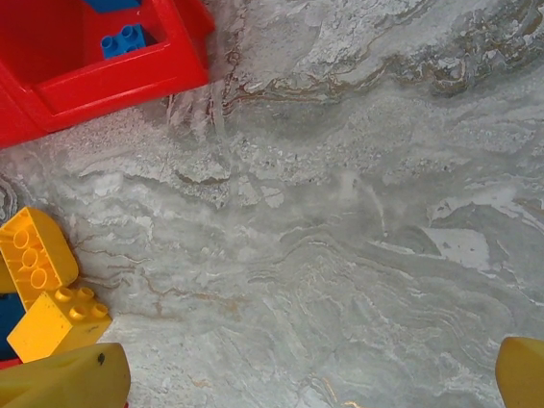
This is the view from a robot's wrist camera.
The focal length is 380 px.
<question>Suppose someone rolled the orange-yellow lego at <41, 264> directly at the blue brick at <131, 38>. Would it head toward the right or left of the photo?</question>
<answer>right</answer>
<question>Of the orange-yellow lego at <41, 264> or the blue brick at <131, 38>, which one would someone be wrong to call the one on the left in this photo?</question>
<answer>the blue brick</answer>
